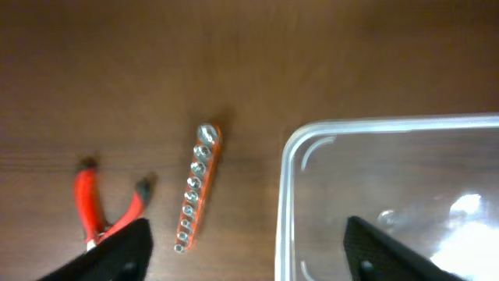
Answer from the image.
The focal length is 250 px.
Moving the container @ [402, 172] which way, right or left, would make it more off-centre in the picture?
right
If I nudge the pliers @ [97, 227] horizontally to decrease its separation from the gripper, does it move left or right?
right
